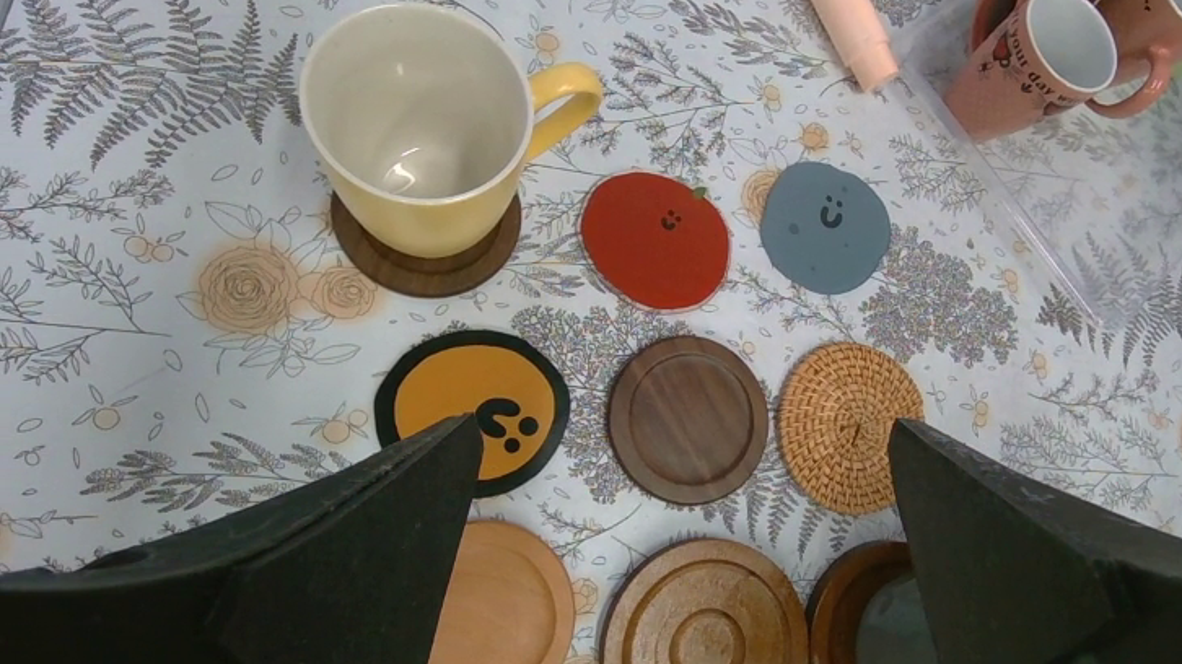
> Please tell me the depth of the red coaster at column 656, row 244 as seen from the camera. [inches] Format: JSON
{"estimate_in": 15.4}
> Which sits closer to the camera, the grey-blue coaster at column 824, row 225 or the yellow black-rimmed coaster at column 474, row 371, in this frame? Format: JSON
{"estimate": "yellow black-rimmed coaster"}
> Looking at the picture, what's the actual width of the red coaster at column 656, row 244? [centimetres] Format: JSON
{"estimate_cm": 8.6}
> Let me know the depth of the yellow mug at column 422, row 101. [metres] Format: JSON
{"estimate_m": 0.318}
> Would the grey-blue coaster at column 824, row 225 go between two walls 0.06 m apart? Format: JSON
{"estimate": false}
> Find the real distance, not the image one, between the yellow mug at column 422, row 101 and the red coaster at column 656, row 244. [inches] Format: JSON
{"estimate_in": 5.4}
